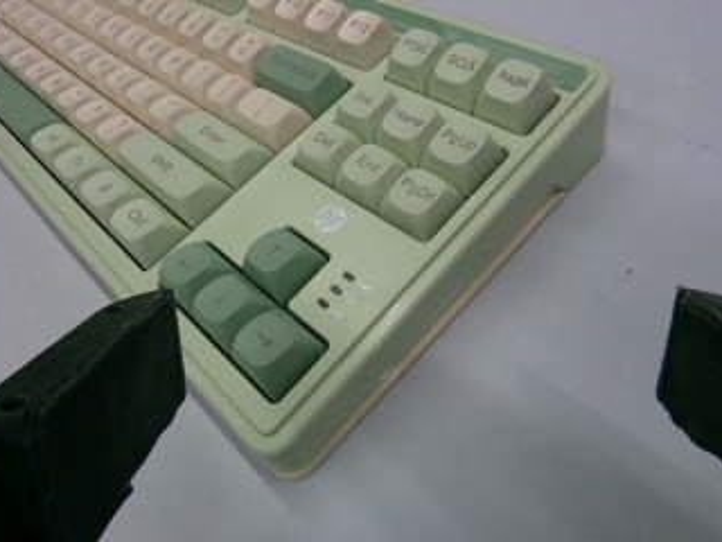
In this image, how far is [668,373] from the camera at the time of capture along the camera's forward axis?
0.083 metres

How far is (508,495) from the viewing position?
0.116 meters

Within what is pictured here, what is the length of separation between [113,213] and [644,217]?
0.169 meters

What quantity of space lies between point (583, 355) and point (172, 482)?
4.61 inches

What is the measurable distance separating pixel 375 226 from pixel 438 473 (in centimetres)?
6.7

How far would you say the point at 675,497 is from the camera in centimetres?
10.9

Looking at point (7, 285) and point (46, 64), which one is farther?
point (46, 64)

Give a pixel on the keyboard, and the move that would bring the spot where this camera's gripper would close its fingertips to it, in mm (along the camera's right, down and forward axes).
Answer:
[269, 147], offset (-42, -48, 54)

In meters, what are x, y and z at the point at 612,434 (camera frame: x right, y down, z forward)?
(0.062, 0.040, 0.119)

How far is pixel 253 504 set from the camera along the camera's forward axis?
0.416 ft

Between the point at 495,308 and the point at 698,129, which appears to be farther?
the point at 698,129

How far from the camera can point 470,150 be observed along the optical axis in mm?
135

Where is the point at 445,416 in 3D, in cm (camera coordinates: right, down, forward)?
(2.3, 3.9, 13.0)

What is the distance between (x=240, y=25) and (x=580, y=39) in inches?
5.84

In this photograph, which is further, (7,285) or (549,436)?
(7,285)

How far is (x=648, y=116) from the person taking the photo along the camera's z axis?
17.6 cm

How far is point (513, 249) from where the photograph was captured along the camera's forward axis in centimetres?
15.2

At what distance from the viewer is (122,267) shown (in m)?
0.152
